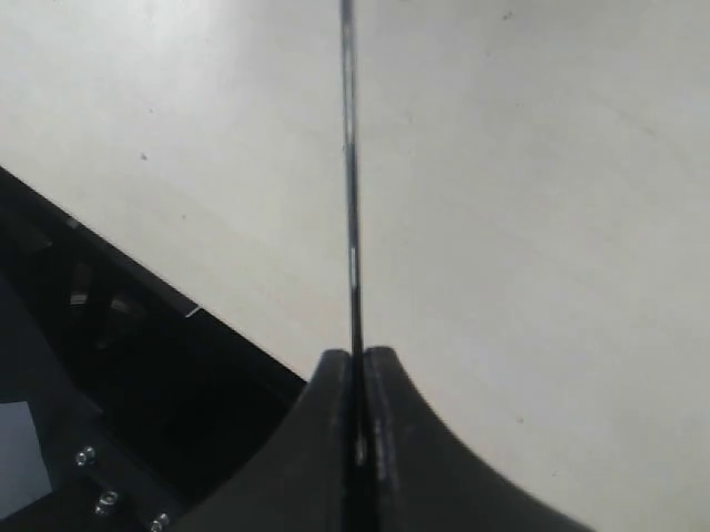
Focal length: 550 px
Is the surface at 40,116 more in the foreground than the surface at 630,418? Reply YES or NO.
NO.
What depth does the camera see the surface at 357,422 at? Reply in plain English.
The depth is 0.104 m.
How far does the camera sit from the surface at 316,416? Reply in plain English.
Approximately 0.088 m.
